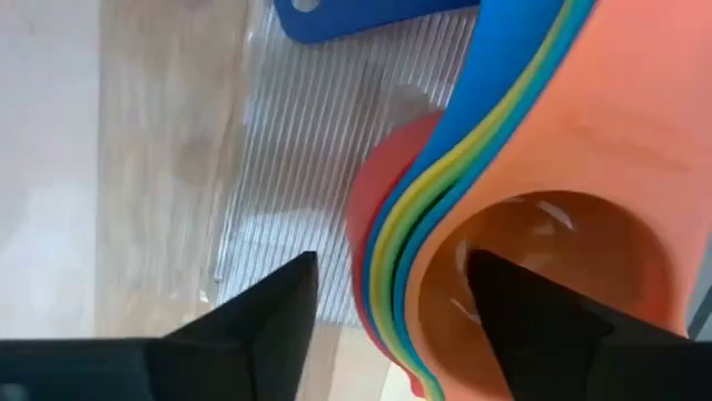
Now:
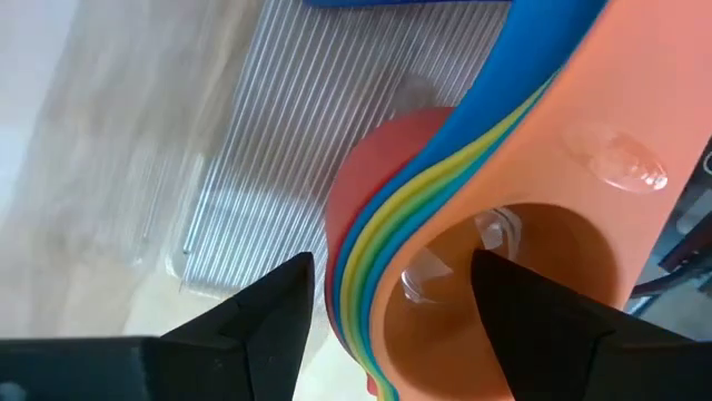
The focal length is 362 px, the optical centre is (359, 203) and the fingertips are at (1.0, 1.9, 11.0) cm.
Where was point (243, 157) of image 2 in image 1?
[257, 186]
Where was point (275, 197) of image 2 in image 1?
[295, 220]
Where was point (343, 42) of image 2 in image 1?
[332, 73]
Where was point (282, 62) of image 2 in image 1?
[279, 101]
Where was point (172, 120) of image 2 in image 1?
[193, 164]
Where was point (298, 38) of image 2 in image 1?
[291, 79]
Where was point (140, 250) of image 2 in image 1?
[175, 282]
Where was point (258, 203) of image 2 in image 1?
[280, 227]
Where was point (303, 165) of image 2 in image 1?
[313, 185]
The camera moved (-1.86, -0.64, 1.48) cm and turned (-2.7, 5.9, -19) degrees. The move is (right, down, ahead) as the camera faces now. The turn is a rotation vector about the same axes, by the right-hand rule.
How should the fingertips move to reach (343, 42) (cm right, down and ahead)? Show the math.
Match in image 1: (332, 73)
Lens distortion: small
Without the rotation = (332, 73) rotated by (2.7, -5.9, 19) degrees = (342, 45)
Disparity in y = 45 - 42 = 3 px, too small to triangulate
Depth: about 11.7 cm
Right of the camera = (x - centre x) * depth / focal length = (343 - 359) * 11.7 / 362 = -0.5 cm
Down from the camera = (y - centre y) * depth / focal length = (42 - 203) * 11.7 / 362 = -5.2 cm
Offset = (right, down, depth) - fingertips = (-0.5, -5.2, 11.7) - (1.0, 1.9, 11.0) = (-1.5, -7.1, 0.7) cm
If I closed now, would that point be between the fingertips? no
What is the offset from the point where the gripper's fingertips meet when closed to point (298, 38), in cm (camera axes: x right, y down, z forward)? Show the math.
Match in image 1: (291, 79)
Lens distortion: small
Without the rotation = (291, 79) rotated by (2.7, -5.9, 19) degrees = (300, 35)
Disparity in y = 35 - 38 = -3 px, too small to triangulate
Depth: about 11.4 cm
Right of the camera = (x - centre x) * depth / focal length = (298 - 359) * 11.4 / 362 = -1.9 cm
Down from the camera = (y - centre y) * depth / focal length = (38 - 203) * 11.4 / 362 = -5.2 cm
Offset = (right, down, depth) - fingertips = (-1.9, -5.2, 11.4) - (1.0, 1.9, 11.0) = (-2.9, -7.1, 0.4) cm
If I closed now, would that point be between the fingertips? no
